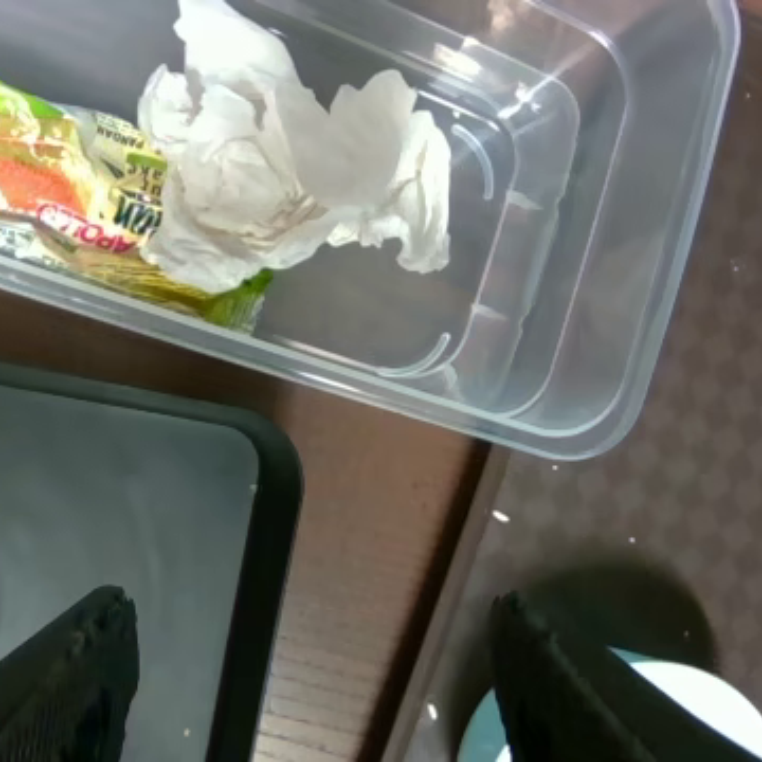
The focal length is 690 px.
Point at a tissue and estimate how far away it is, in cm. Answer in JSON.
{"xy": [299, 176], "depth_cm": 19.4}
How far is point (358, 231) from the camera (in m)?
0.212
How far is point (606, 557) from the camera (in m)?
0.278
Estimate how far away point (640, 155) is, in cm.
19.1
